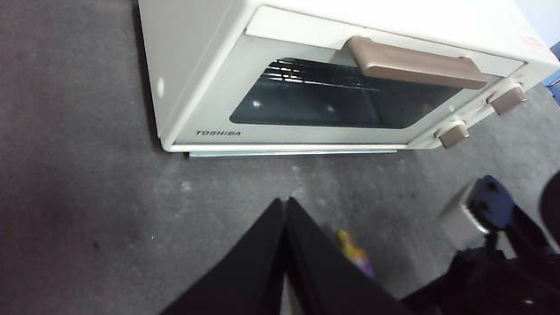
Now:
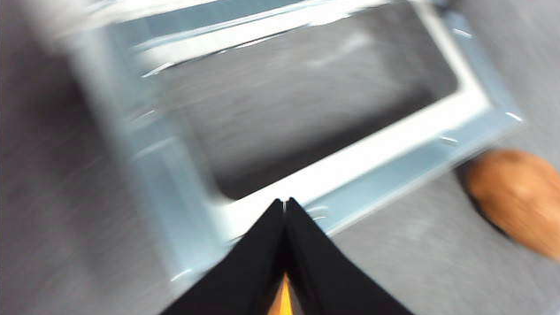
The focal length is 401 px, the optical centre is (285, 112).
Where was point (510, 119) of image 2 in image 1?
hidden
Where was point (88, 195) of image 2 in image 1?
[142, 262]
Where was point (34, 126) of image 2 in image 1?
[117, 200]
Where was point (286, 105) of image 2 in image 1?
hidden
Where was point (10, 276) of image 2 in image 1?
[73, 311]
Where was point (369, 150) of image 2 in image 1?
hidden
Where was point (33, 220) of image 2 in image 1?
[100, 271]
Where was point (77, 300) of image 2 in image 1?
out of view
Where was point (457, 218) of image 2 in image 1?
out of view
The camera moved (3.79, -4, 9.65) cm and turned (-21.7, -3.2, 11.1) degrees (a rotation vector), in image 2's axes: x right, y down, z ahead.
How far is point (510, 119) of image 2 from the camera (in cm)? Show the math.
Match in image 1: hidden, so can't triangulate
Estimated depth ~ 33.0 cm
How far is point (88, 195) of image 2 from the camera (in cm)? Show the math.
Match in image 1: (142, 262)
Lens distortion: small
Without the rotation = (142, 262) rotated by (21.7, 3.2, -11.1) degrees = (191, 124)
Parallax in x = 191 - 88 = 103 px
Pixels from centre = 191 - 285 = -94 px
Depth = (focal length * move right - pixels from centre * move ahead) / parallax = (401 * 3.79 - (-94) * 9.65) / 103 = (1519.79 - (-907.1)) / 103 = 2426.89 / 103 = 23.6 cm
